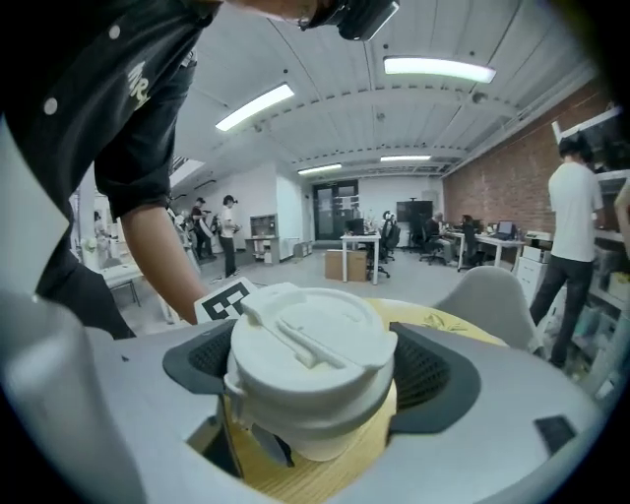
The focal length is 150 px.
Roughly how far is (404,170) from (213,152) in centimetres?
582.0

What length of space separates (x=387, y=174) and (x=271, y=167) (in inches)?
153.81

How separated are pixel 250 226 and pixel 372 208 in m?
4.288

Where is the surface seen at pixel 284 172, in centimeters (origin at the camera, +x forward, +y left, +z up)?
(439.7, 81.7, 240.6)

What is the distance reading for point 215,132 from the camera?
227.5 centimetres

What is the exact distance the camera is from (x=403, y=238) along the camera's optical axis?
5.046 meters

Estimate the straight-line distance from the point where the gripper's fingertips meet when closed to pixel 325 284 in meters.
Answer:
2.622

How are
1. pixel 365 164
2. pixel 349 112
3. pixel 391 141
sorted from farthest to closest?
pixel 365 164, pixel 391 141, pixel 349 112

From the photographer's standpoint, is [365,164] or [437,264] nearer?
[437,264]

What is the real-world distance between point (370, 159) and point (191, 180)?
6.131m

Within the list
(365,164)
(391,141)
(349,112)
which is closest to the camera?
(349,112)

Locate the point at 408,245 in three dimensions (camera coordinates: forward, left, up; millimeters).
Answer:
(5020, -3631, 120)

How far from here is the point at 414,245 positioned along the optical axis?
4844 millimetres

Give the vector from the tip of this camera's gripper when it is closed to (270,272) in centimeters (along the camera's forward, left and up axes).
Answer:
(340.0, 97.1, -51.0)

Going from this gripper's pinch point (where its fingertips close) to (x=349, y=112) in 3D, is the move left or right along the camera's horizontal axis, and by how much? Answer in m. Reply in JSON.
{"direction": "right", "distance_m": 0.725}

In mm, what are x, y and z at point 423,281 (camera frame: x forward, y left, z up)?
(2376, -2108, -603)

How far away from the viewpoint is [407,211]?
15.650 feet

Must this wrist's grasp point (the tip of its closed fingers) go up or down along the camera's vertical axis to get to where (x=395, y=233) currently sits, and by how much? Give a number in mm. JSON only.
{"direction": "up", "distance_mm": 323}

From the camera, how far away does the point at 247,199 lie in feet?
14.384

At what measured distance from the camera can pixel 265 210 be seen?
13.934 feet

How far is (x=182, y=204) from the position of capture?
5.460 m

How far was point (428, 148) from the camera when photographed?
2.936 meters

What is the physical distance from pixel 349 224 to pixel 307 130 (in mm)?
2256

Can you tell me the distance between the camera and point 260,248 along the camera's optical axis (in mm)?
4159

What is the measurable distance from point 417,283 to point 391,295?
28.65 inches

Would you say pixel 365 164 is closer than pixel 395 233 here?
No
